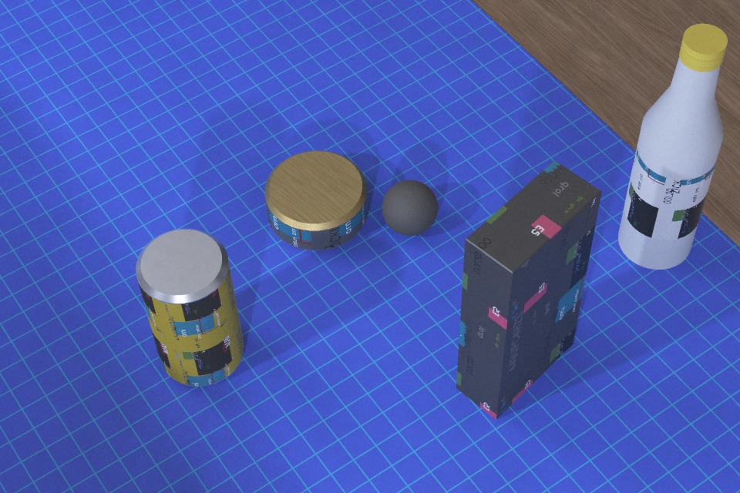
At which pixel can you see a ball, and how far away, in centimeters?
(409, 208), 107.3 centimeters

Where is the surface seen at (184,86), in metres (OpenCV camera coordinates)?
(-0.169, -0.146, 1.215)

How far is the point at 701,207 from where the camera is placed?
3.404 feet

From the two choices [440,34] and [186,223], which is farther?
[440,34]

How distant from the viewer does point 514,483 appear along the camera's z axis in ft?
3.188

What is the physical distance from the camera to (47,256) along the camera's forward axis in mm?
1103

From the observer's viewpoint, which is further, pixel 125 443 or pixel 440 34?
pixel 440 34

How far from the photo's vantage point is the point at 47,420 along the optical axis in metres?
1.011

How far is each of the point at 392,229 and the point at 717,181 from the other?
1.098 metres

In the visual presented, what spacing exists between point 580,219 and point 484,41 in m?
0.395

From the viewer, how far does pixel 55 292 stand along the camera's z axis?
3.548ft

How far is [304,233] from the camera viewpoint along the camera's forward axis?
107.8cm

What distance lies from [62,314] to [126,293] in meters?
0.053

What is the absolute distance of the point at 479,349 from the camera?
950mm

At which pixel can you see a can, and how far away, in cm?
(317, 200), 108.8 cm

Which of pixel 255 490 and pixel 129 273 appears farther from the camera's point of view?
pixel 129 273

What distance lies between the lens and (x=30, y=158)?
1.167 metres

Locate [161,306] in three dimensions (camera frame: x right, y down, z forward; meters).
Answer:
(-0.147, 0.043, 0.938)

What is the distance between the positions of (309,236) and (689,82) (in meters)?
0.329
